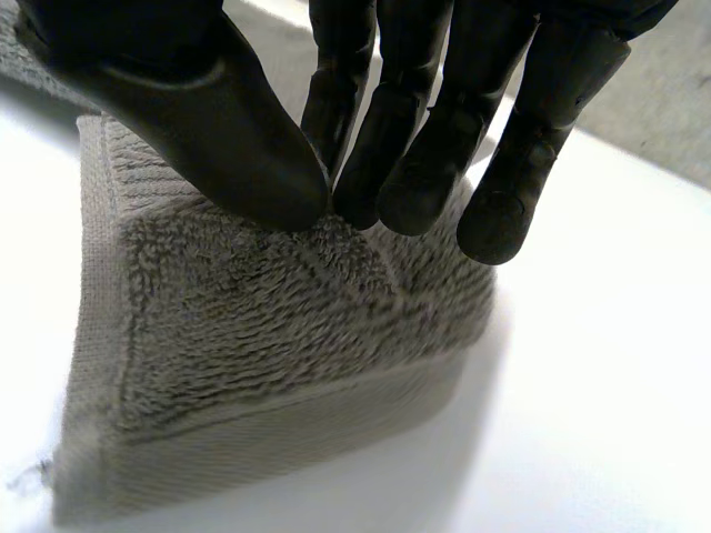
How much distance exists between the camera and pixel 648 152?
1.867ft

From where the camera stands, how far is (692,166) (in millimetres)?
551

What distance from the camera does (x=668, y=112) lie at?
0.544 meters

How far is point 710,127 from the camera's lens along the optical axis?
1.736 ft

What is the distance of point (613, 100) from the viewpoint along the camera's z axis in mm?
568

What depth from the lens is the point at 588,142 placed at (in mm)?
556

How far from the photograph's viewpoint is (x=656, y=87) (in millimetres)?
540

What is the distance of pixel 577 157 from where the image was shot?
1.613ft

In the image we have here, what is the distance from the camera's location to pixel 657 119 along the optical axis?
1.810 ft
